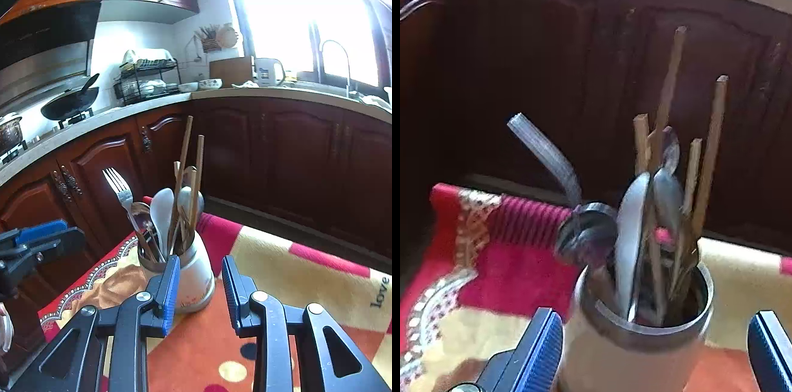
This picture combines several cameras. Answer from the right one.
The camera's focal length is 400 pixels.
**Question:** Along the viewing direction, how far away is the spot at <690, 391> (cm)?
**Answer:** 31 cm

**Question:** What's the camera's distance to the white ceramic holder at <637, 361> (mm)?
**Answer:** 221 mm

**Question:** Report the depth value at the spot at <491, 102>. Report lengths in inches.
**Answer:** 44 in

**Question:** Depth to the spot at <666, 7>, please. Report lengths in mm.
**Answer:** 855 mm

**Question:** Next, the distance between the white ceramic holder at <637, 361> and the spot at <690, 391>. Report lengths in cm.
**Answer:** 13 cm

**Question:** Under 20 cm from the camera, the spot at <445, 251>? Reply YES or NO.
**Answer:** NO

